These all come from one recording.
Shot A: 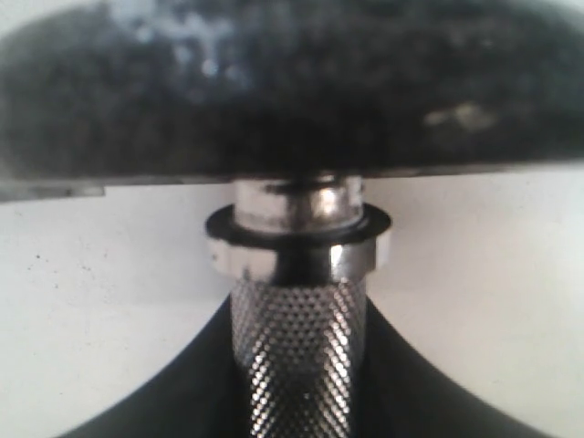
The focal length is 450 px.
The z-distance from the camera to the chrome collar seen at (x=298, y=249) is 2.8 inches.
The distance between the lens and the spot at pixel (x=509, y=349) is 5.4 inches.
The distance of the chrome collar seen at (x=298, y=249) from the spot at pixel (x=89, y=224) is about 3.2 inches.
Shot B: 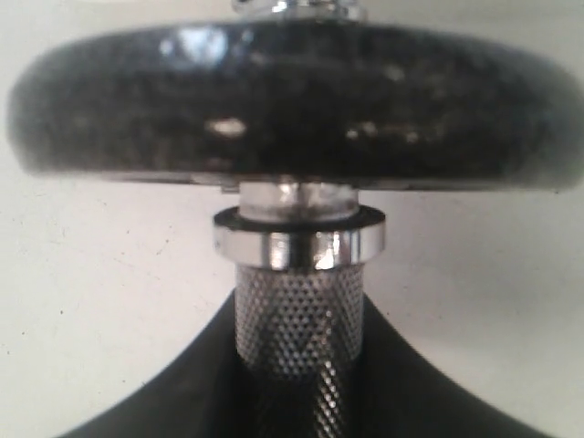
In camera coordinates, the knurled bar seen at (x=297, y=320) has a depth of 3.1 inches.
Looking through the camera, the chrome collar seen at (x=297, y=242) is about 2.9 inches away.
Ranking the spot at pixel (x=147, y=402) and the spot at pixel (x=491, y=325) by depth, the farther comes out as the spot at pixel (x=491, y=325).
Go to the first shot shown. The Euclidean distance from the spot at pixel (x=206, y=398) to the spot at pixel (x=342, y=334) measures 1.0 inches.
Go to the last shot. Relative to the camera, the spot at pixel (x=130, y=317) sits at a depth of 7.5 inches.
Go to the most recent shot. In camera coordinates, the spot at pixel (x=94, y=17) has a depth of 8.0 inches.
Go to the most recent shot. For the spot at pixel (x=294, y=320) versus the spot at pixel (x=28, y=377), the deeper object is the spot at pixel (x=28, y=377).
